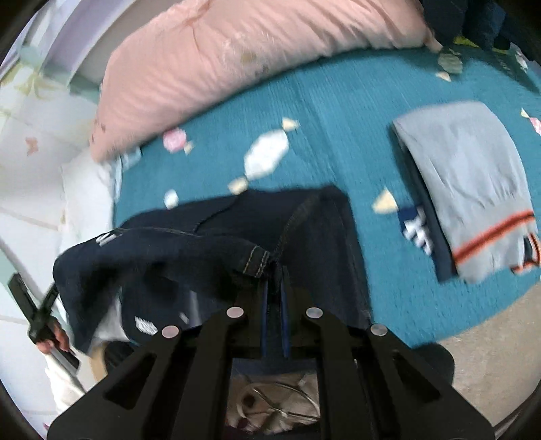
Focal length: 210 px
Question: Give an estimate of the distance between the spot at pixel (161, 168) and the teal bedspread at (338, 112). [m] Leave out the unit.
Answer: 0.445

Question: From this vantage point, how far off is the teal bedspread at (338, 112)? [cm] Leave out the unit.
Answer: 33.7

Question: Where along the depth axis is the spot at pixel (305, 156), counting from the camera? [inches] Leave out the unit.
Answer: 13.6

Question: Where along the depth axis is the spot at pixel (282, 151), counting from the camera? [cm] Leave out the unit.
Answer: 36.3

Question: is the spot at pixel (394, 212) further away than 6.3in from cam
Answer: Yes

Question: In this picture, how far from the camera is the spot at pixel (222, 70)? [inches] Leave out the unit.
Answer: 12.5

